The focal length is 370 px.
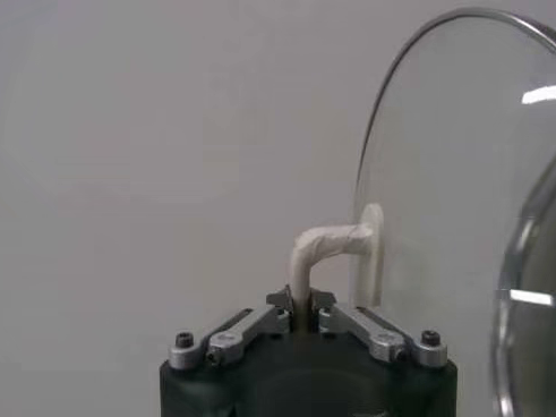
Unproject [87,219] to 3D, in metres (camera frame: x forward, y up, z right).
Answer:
(0.531, -0.015, -0.273)

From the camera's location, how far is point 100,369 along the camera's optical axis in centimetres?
52.3

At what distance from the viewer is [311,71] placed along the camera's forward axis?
0.518 metres

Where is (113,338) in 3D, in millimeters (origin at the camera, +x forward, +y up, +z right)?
(525, -184, -233)

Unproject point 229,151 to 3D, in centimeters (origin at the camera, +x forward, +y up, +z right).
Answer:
(52.2, 8.0, -6.8)

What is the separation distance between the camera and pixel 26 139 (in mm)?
535

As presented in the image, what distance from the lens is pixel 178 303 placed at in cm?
52.1

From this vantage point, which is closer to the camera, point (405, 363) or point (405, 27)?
point (405, 363)

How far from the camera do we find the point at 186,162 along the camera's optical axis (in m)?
0.525

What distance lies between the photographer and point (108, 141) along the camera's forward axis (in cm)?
53.1

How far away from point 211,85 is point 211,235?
8.28 inches

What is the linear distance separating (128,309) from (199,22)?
421mm

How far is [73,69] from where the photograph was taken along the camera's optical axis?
1.752 ft

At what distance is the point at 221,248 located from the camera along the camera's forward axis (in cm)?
51.9

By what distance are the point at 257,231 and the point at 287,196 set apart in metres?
0.063

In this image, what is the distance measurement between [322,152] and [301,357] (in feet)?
1.275

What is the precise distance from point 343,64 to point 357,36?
0.042 metres

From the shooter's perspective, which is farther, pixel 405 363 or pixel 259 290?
pixel 259 290

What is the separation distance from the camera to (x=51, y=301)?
0.530 meters

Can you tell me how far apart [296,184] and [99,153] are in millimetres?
285

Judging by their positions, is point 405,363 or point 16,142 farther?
point 16,142
